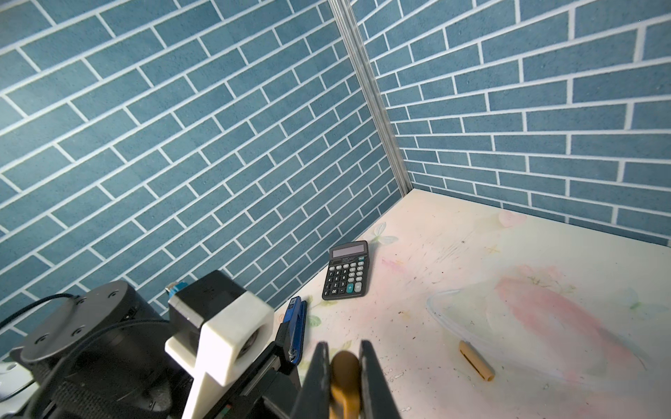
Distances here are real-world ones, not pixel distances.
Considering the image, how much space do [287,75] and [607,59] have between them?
1.835 ft

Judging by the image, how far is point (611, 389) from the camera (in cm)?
27.7

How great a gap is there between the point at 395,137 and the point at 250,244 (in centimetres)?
52.0

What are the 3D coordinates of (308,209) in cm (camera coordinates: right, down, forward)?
(-9.4, -2.6, 68.8)

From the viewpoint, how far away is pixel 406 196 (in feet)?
2.530

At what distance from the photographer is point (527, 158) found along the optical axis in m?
0.452

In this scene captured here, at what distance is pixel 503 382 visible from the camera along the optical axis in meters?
0.326

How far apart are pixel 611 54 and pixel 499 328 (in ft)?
1.230

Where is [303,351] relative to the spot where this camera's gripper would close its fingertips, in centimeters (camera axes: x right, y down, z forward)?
(-8.2, 21.9, 42.0)

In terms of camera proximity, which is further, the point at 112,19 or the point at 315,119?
the point at 315,119

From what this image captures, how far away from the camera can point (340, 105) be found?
2.156 feet

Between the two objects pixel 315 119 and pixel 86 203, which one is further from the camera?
pixel 315 119

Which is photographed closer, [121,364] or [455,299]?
[121,364]

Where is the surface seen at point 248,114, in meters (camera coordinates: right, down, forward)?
(-0.218, -0.231, 0.555)

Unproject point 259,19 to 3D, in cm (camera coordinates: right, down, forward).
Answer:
(-18.0, -41.3, 52.0)

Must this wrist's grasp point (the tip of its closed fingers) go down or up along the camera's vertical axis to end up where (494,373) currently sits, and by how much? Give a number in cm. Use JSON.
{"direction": "down", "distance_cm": 15.5}

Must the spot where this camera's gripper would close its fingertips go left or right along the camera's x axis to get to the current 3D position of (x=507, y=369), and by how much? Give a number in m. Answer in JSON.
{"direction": "right", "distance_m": 0.235}

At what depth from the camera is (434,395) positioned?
351mm

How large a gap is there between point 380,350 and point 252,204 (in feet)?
1.432

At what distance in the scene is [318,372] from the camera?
76 mm

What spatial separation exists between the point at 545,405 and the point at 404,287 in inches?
10.35

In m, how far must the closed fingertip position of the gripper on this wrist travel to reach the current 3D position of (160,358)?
0.141

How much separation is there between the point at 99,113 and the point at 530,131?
785 mm

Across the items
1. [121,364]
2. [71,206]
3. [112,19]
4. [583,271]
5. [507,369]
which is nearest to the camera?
[121,364]

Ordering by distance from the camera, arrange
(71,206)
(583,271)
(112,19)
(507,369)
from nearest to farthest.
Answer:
(507,369) < (583,271) < (112,19) < (71,206)

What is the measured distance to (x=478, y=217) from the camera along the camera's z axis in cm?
56.4

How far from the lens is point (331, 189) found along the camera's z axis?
2.320ft
